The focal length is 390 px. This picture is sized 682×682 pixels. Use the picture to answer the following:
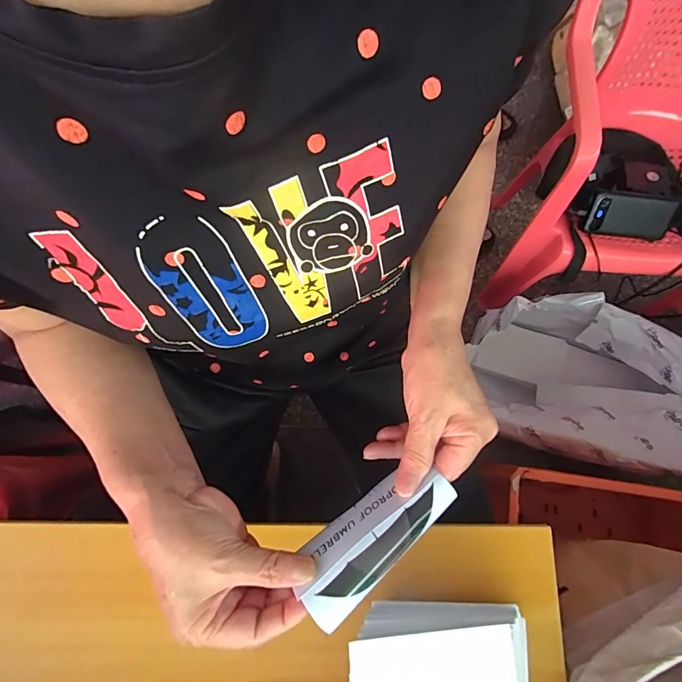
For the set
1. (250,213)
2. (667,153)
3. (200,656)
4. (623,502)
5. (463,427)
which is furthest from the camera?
(623,502)

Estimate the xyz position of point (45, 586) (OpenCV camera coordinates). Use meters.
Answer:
(-0.259, 0.217, 0.375)

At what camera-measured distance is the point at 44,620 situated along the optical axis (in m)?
0.37

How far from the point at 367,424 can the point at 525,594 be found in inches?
9.03

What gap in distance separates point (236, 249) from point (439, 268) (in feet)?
0.51

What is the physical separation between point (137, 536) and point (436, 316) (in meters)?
0.25

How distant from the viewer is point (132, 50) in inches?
5.02

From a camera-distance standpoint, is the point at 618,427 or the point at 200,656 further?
the point at 618,427

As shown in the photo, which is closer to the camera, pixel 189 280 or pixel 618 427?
pixel 189 280

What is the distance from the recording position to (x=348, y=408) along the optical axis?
19.52 inches

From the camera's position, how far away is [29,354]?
34.5 cm

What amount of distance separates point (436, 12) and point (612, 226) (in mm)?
663

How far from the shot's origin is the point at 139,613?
1.200ft

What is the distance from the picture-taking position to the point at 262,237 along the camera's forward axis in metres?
0.23

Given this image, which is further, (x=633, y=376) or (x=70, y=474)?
(x=633, y=376)

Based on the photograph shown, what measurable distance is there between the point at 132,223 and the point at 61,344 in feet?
0.64

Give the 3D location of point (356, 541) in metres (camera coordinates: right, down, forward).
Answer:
(0.012, 0.133, 0.262)

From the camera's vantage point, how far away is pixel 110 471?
0.29 metres

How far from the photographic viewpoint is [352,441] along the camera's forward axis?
0.50 metres

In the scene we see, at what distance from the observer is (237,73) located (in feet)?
0.48

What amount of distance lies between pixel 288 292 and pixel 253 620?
0.21 m

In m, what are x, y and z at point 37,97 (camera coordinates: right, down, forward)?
(-0.106, -0.086, 0.146)

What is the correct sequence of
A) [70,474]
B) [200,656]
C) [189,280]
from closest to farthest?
[189,280]
[200,656]
[70,474]
